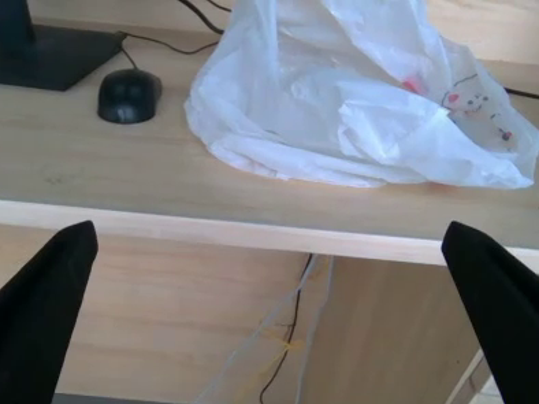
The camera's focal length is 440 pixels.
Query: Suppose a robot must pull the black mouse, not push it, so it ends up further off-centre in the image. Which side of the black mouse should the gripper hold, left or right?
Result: Left
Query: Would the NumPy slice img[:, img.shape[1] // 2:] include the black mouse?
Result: No
